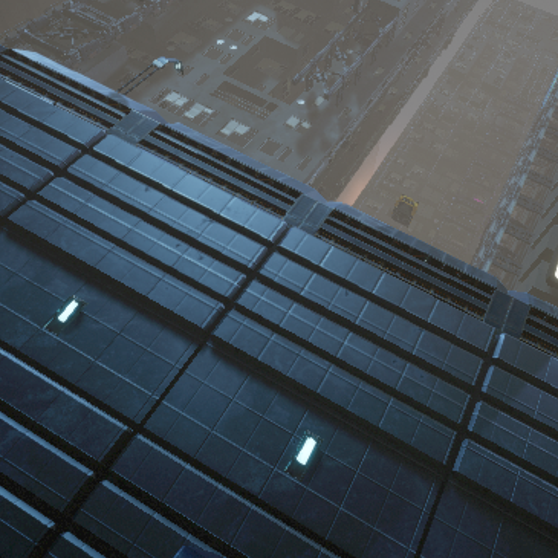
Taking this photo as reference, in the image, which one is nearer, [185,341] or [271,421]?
[271,421]

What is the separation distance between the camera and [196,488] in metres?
9.97

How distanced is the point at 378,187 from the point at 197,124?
3552 centimetres

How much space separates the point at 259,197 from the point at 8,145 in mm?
6901

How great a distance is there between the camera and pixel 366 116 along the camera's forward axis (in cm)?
3864

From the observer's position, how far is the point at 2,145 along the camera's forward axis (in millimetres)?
14259

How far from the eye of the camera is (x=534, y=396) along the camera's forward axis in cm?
1064

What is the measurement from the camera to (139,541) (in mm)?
9579

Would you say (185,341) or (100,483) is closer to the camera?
(100,483)

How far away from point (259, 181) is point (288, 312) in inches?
178

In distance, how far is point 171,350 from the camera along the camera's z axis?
37.9ft

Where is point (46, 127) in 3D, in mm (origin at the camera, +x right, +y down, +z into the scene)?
(-6387, -4312, 14621)

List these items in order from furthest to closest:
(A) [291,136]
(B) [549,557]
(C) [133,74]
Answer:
1. (C) [133,74]
2. (A) [291,136]
3. (B) [549,557]

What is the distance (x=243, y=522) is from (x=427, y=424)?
411 centimetres

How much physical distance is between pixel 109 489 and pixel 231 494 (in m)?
2.24

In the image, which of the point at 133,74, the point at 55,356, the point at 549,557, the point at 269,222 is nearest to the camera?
the point at 549,557

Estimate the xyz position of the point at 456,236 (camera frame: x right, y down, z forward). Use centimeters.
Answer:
(2287, -555, 5987)

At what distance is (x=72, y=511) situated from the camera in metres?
10.0

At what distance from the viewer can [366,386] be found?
35.6ft

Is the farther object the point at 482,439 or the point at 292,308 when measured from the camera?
the point at 292,308

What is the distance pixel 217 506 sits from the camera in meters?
9.80

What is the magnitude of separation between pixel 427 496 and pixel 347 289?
15.9 feet

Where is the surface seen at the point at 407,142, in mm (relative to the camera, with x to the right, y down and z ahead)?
(18738, -19831, 67787)
